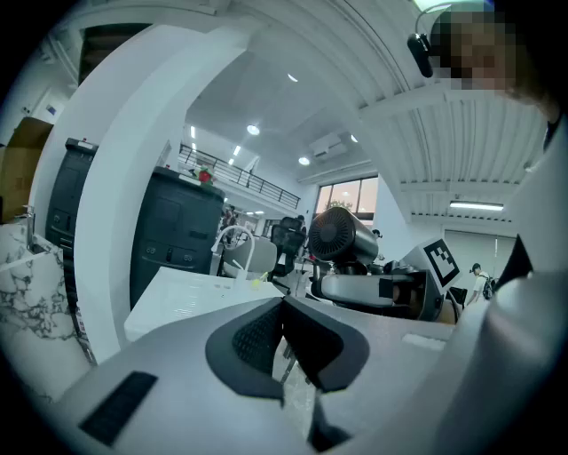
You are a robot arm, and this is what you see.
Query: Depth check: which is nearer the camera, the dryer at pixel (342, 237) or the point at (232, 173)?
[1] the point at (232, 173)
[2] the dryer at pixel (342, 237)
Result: 2
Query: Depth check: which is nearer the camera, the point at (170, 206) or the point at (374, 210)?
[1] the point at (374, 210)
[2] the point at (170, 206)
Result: 2
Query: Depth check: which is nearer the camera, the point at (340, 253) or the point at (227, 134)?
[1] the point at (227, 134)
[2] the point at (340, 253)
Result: 2
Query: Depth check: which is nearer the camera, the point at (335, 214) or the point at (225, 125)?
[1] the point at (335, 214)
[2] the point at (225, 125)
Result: 1
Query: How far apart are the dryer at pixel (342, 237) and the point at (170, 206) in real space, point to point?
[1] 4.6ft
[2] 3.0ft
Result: 2
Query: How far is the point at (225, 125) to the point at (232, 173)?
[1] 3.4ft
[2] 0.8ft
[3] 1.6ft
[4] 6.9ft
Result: 4
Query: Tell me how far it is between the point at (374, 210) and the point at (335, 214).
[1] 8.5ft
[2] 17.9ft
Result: 2
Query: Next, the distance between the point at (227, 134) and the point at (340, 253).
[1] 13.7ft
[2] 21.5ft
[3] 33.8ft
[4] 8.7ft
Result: 2
